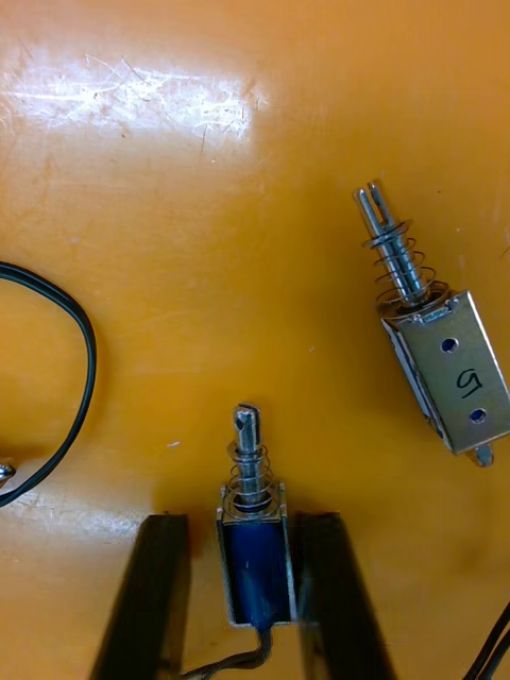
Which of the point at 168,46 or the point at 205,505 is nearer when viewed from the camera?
the point at 168,46

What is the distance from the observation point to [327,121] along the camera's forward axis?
0.259ft

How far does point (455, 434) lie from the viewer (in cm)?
7.8

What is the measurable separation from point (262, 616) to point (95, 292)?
0.268ft

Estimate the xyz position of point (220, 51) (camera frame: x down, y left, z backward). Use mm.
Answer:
(-52, 5, -77)

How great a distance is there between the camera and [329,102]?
78 mm

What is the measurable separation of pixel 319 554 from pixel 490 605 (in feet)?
0.190

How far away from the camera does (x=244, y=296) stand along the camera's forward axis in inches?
3.49

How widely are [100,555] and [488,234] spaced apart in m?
0.119

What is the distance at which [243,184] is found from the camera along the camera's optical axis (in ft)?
0.271

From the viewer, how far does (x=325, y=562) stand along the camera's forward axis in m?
0.083

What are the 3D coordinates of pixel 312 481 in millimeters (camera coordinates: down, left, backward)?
(36, -16, -100)

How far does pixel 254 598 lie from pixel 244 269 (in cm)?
7.3

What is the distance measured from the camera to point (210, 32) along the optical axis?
7.6 centimetres

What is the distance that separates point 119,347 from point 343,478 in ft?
0.199

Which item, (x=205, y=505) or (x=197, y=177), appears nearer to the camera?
(x=197, y=177)

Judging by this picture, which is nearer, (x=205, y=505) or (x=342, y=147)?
(x=342, y=147)

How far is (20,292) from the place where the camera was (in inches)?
3.55

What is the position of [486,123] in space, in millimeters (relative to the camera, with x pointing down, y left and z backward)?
(-39, -46, -78)

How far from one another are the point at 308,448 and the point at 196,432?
27mm

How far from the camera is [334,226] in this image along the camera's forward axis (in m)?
0.084
